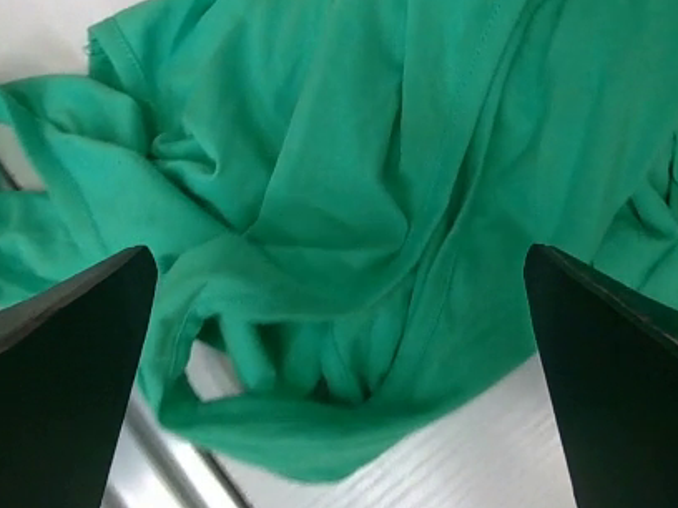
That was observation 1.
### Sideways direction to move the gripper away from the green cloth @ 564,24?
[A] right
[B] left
B

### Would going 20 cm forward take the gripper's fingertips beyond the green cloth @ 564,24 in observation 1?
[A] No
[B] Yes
B

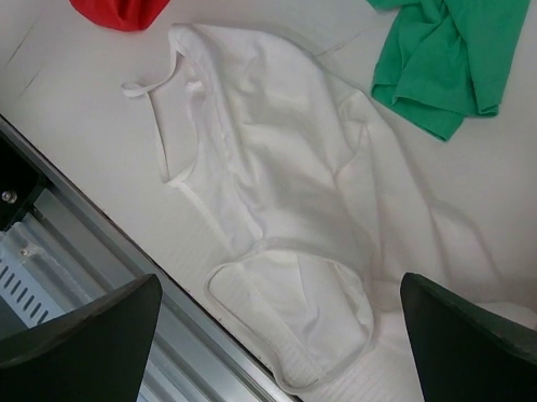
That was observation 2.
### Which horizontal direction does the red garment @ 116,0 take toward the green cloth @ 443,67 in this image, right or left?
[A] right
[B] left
A

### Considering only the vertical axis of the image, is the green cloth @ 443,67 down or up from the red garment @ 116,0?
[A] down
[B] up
A

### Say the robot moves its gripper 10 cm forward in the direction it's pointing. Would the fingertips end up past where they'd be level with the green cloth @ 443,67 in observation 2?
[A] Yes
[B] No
B

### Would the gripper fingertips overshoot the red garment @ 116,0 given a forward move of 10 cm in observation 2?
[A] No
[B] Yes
A

